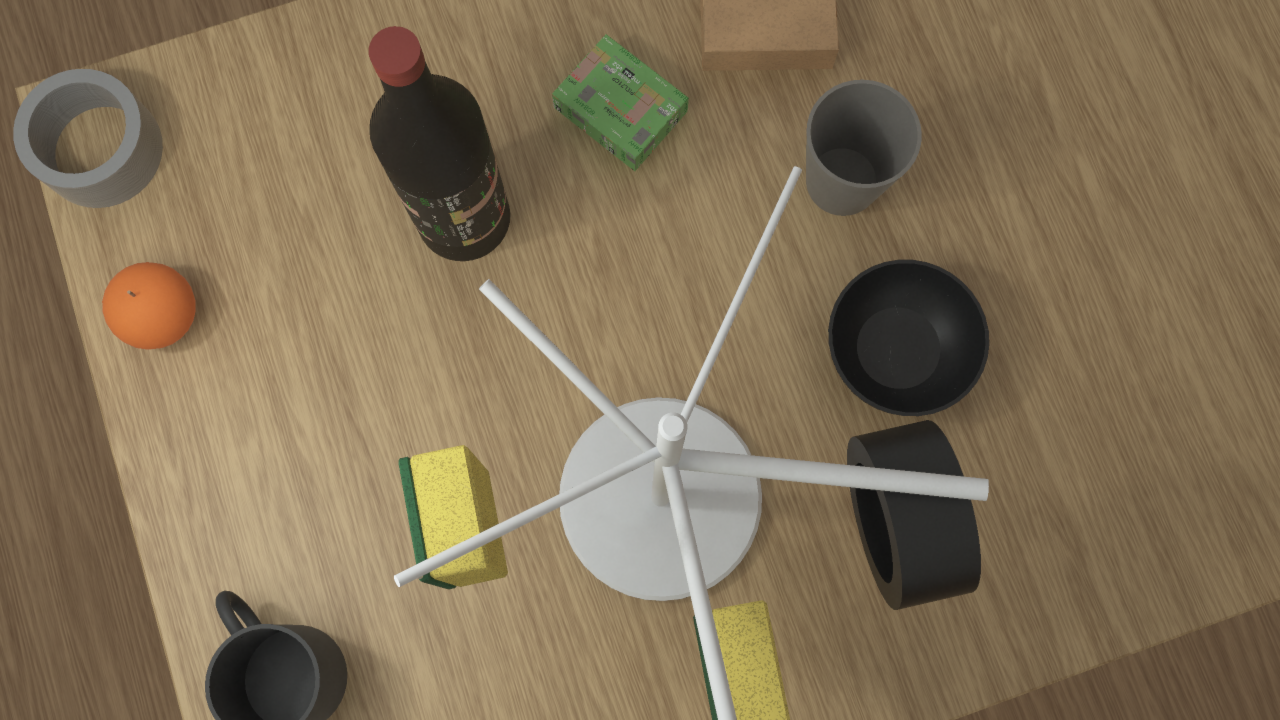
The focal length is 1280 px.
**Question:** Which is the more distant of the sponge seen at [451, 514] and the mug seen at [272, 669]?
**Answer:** the mug

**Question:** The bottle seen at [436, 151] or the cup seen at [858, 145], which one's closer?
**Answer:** the bottle

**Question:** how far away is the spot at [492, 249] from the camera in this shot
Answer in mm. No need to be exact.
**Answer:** approximately 1025 millimeters

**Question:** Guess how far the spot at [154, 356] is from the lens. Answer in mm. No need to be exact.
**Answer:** approximately 1009 millimeters

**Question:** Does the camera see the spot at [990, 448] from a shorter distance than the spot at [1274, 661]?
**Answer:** yes

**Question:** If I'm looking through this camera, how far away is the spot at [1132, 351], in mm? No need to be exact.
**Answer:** approximately 1012 millimeters

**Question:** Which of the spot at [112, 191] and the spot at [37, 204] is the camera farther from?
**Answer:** the spot at [37, 204]

